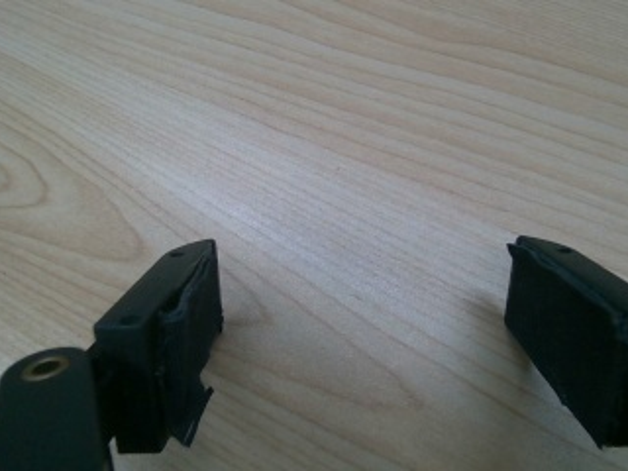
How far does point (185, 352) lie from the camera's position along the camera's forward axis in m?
0.07

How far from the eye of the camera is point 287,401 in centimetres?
9.9

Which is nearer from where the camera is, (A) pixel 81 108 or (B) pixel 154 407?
(B) pixel 154 407

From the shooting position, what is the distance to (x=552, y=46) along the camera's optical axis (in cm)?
15.5

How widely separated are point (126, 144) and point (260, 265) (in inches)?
2.47

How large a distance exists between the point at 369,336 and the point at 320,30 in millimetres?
119

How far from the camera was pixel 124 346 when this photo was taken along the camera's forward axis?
6.2cm

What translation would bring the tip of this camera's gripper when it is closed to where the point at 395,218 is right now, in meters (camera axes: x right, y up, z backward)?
(0.010, 0.011, -0.009)

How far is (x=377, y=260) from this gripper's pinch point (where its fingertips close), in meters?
0.006

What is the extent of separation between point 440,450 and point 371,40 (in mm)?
138

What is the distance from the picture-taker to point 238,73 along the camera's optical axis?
152 millimetres

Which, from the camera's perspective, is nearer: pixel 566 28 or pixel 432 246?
pixel 432 246

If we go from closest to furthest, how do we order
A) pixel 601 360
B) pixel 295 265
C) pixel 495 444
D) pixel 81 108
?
pixel 601 360, pixel 495 444, pixel 295 265, pixel 81 108

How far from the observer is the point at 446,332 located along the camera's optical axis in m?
0.10

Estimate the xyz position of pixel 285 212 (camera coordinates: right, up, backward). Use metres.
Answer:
(-0.008, 0.006, -0.123)

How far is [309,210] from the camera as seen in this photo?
0.12 meters

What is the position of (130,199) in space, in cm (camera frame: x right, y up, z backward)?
(-5.4, 1.1, -12.7)

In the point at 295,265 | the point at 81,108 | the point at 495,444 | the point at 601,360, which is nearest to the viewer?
the point at 601,360

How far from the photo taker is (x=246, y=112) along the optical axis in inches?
5.62

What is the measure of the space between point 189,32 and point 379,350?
13.8 centimetres

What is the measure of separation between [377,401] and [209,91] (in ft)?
0.37

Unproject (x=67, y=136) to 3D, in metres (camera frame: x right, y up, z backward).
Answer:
(-0.079, 0.032, -0.140)

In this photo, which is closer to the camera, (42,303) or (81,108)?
(42,303)

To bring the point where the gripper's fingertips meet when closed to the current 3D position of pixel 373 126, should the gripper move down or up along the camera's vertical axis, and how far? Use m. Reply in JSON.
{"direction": "up", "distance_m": 0.042}

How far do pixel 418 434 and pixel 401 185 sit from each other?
0.07 metres

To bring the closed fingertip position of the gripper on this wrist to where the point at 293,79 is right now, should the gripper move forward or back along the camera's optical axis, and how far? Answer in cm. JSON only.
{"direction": "forward", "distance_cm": 3.8}

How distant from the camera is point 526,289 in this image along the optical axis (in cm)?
8.3
